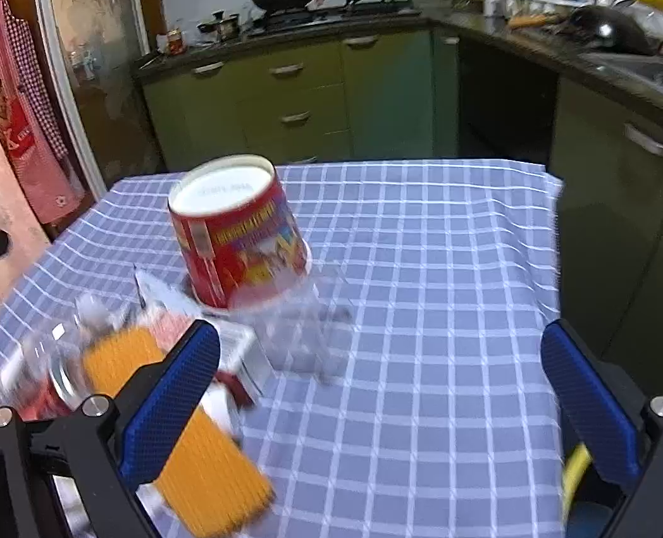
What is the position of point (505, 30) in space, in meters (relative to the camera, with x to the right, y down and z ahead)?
(0.542, -0.751, 0.973)

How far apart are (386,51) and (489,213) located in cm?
131.0

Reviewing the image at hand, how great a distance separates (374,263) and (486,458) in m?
0.220

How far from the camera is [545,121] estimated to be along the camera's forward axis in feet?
2.711

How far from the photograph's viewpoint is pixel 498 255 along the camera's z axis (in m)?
0.364

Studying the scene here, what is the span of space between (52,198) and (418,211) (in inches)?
47.09

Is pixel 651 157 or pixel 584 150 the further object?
pixel 584 150

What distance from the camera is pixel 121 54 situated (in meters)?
1.235

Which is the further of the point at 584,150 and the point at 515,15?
the point at 515,15

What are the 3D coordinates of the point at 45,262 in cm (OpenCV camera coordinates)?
(-40.7, 0.7, 44.0)

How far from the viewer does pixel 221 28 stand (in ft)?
4.702

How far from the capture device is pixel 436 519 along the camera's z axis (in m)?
0.203

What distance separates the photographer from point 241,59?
1.383 m

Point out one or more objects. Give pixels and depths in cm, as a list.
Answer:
- red tub [238,239]: 31.9 cm

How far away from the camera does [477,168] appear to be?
17.84 inches

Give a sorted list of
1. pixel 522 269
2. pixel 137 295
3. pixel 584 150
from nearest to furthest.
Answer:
pixel 522 269 → pixel 137 295 → pixel 584 150

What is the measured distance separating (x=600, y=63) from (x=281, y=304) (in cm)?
83.6

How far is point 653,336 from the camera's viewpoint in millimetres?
588
